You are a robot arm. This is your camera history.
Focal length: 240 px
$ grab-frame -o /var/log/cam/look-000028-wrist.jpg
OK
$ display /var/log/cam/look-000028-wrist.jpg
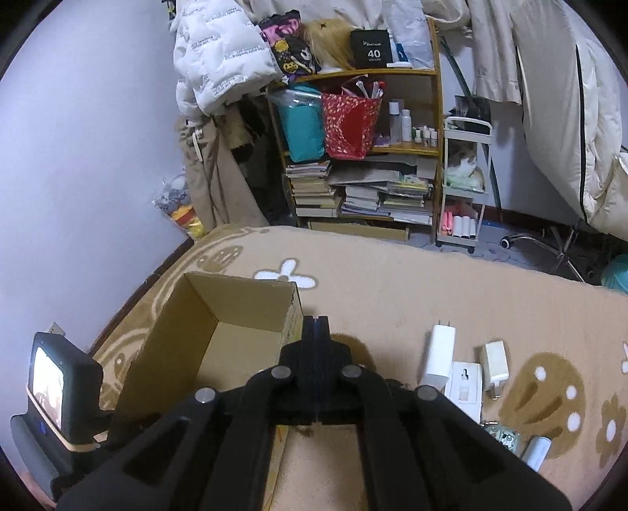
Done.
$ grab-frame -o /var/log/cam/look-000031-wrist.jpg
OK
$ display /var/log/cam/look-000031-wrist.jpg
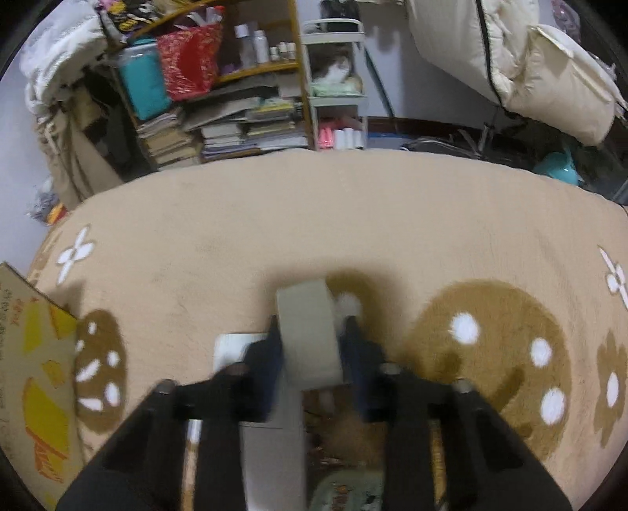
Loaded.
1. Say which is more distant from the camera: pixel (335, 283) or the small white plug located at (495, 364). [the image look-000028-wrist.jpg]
I think pixel (335, 283).
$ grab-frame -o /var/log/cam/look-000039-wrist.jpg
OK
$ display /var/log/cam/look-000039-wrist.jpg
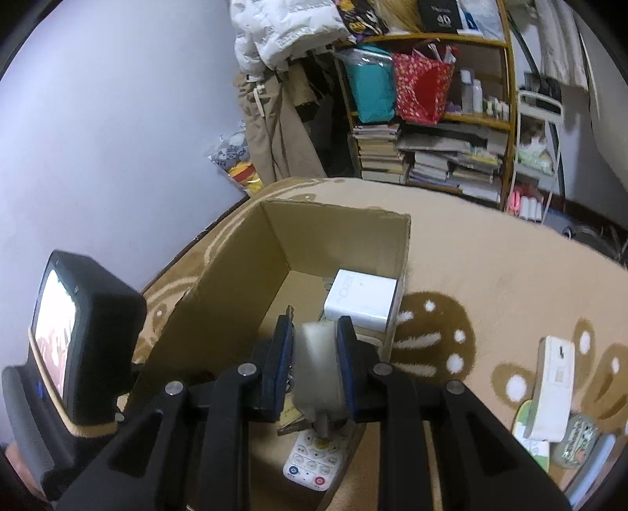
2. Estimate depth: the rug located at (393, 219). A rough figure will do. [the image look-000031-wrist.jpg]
Somewhere near 7 inches.
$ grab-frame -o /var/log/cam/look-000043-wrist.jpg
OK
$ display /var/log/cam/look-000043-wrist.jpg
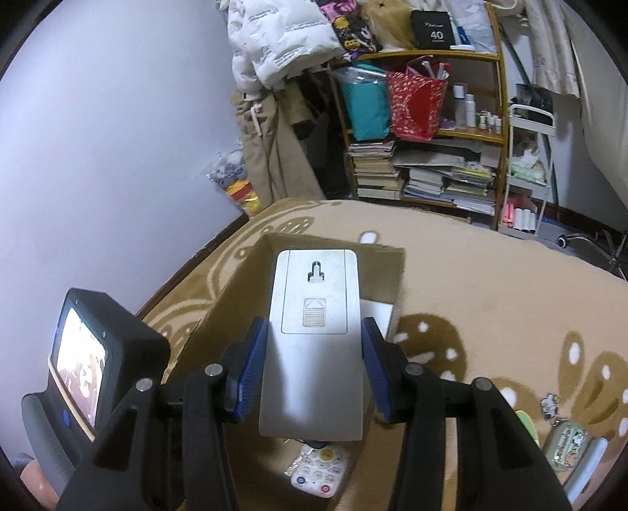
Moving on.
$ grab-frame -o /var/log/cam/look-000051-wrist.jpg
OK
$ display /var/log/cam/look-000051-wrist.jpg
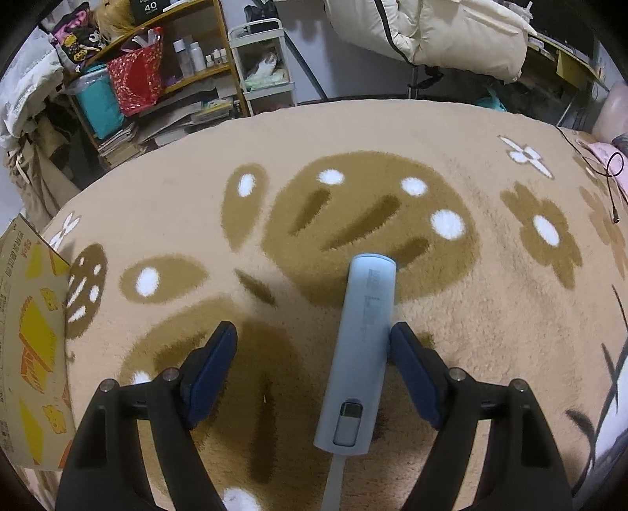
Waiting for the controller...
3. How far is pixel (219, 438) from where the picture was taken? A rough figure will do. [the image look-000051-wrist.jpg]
About 4 inches from the camera.
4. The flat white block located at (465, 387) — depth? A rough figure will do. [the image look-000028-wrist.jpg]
The camera is 8 inches from the flat white block located at (465, 387).
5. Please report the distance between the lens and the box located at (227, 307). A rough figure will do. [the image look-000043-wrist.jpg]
8 inches from the camera.
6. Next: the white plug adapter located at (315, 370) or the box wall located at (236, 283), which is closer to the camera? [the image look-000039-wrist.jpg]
The white plug adapter is nearer.
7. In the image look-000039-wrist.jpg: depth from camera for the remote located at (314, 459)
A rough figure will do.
I'd estimate 6 inches.
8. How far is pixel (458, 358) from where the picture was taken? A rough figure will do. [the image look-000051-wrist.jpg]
Somewhere near 5 inches.
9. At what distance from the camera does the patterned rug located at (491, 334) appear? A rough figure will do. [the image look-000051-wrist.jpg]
Depth: 5 inches.
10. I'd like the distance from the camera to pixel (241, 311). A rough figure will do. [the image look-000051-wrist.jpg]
About 6 inches.
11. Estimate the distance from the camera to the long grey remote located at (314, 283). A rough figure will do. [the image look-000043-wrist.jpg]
Somewhere near 5 inches.
